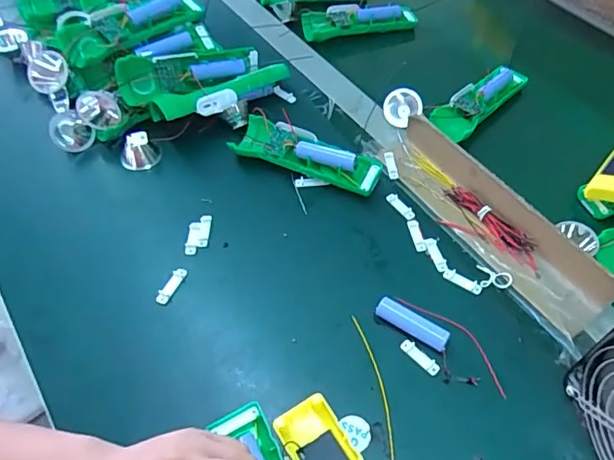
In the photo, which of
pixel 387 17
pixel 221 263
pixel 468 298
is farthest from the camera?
pixel 387 17

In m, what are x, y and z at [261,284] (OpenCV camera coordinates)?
(-0.041, 0.051, 0.476)

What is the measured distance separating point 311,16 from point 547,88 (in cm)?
47.1

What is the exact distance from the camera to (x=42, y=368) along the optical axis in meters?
0.444

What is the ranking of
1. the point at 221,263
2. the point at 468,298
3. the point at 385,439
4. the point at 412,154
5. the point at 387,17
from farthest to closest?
the point at 387,17 → the point at 412,154 → the point at 221,263 → the point at 468,298 → the point at 385,439

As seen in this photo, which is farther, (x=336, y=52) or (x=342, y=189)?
(x=336, y=52)

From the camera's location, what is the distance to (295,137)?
551 millimetres

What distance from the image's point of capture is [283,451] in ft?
1.206

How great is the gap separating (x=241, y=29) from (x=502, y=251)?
1.812 ft

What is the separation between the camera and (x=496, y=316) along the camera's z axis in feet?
1.428

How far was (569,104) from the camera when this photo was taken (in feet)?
2.802

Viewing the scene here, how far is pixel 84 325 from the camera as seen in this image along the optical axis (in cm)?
46.6

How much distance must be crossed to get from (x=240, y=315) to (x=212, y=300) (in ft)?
0.103

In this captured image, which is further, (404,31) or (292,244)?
(404,31)

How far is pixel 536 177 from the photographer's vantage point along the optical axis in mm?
919

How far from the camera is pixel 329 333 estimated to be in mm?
441

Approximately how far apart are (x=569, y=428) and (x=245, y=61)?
52.6 cm

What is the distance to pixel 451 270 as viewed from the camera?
46.4cm

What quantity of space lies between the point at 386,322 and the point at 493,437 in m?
0.125

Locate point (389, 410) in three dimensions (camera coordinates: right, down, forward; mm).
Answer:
(68, 145, 394)

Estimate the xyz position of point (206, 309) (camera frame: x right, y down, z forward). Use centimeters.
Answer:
(-9.0, 7.2, 46.6)

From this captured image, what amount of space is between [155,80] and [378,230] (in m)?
0.309

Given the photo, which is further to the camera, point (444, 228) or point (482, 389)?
point (444, 228)
